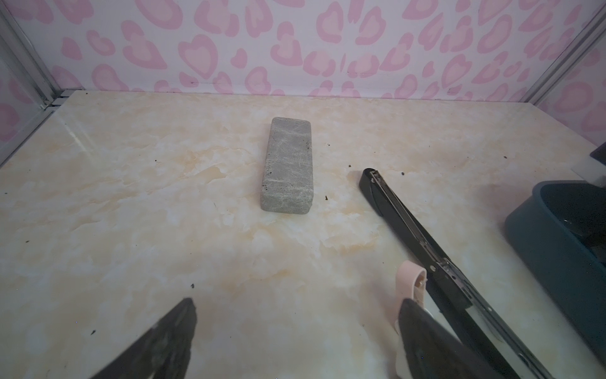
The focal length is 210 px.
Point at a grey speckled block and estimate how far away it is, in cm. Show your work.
Position in the image: (287, 187)
Opposite edges: (265, 163), (312, 168)
Span in the image = sqrt((312 - 265)**2 + (168 - 163)**2) = 47 px
Physical span ~ 6.4 cm
Depth = focal length * physical span / span in the image = 210 * 6.4 / 47 = 28.6 cm
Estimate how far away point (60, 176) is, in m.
0.279
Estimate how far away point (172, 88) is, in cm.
45.9
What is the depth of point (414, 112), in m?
0.489
